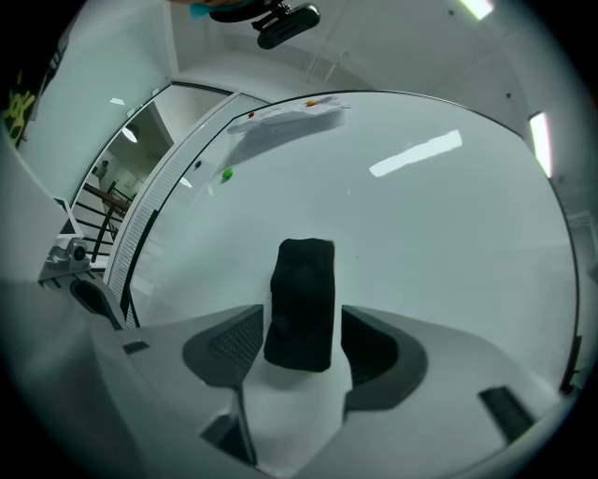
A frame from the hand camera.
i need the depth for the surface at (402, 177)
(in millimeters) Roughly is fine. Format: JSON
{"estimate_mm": 139}

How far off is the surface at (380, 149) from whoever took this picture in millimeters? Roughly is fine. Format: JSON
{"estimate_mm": 167}

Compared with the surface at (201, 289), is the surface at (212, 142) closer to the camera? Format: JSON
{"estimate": false}

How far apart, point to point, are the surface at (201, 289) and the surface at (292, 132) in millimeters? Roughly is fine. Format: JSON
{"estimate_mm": 328}

